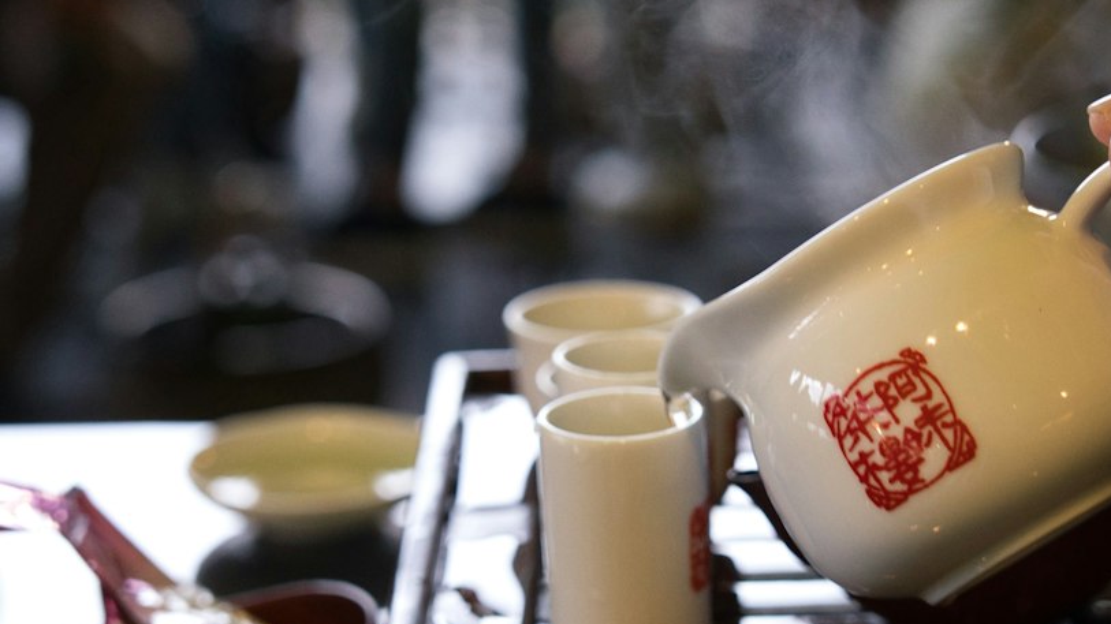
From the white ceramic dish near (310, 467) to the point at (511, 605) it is 10 inches.
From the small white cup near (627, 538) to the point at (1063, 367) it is 3 inches.
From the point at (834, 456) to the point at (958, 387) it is 1 inch.
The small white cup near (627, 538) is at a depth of 21 inches.
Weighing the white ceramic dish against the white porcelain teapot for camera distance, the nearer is the white porcelain teapot.
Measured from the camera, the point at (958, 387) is 20 inches away.
